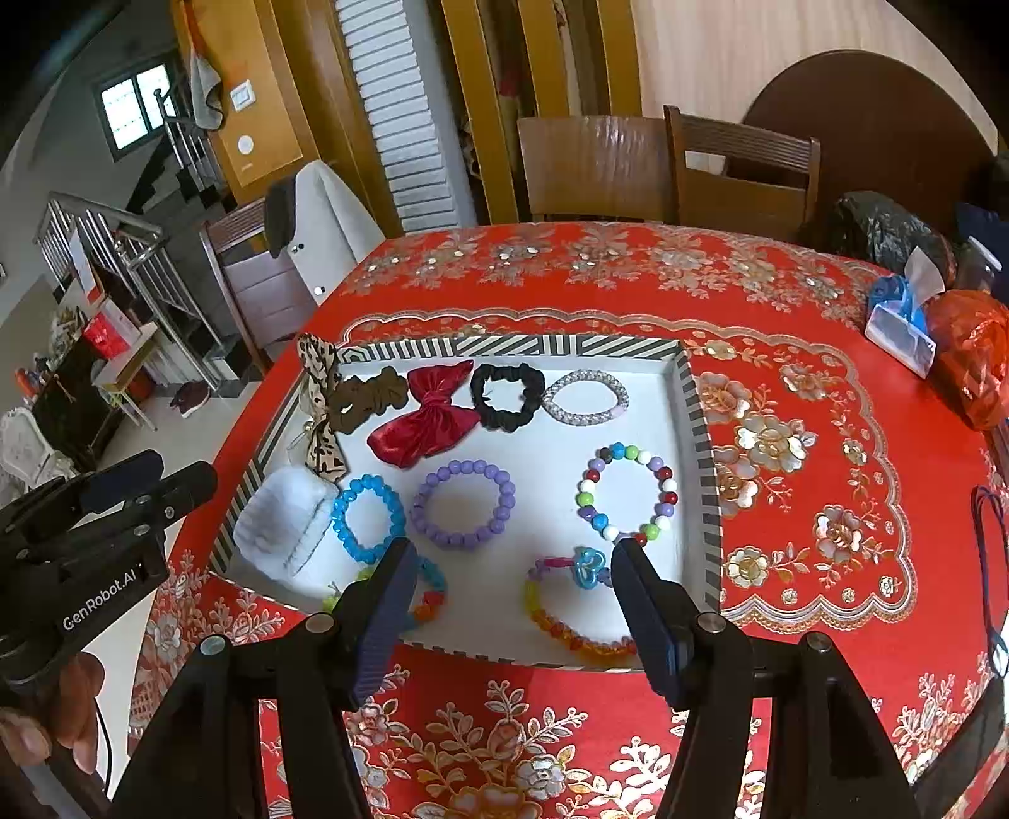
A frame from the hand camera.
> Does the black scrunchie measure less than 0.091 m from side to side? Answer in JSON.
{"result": true}
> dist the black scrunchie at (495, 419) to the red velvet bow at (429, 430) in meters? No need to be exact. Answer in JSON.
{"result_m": 0.05}
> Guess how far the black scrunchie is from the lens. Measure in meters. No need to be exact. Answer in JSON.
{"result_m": 0.28}
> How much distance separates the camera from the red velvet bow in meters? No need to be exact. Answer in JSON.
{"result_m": 0.27}
